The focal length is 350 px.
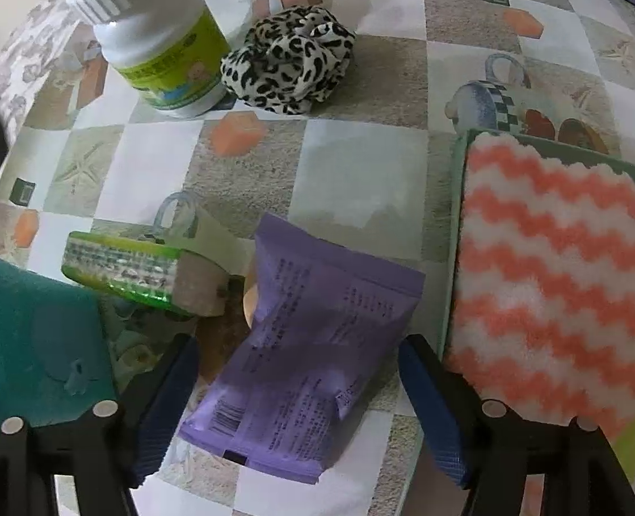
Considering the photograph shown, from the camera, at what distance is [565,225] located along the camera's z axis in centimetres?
9.6

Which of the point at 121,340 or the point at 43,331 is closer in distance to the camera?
the point at 43,331

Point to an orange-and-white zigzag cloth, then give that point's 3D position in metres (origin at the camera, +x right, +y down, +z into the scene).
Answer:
(556, 288), at (0.077, 0.010, 0.092)

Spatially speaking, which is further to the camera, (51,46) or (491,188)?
(51,46)

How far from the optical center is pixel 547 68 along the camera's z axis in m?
0.154

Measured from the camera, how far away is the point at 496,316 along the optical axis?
96mm

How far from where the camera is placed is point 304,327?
0.370 feet

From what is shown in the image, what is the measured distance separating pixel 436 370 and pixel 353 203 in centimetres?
8.7

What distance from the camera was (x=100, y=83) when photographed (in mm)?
210

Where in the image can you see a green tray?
(459,163)

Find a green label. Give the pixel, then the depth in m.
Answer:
(178, 72), 0.145 m

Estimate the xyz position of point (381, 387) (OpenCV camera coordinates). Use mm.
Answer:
(27, 55, 139)

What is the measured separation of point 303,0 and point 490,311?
226 millimetres

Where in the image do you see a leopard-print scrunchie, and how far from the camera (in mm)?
[289,67], 134 mm

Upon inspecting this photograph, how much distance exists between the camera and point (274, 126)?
0.174 metres

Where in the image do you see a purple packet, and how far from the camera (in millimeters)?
(312, 351), 115 millimeters

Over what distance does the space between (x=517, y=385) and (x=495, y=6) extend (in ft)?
0.761

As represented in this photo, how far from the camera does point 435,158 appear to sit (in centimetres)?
15.6

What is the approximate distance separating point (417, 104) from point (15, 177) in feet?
0.962

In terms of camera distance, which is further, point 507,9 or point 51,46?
point 51,46

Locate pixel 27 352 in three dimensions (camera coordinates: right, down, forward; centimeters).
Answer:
(-11.5, 4.0, 10.0)

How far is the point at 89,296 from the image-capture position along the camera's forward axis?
0.522 feet
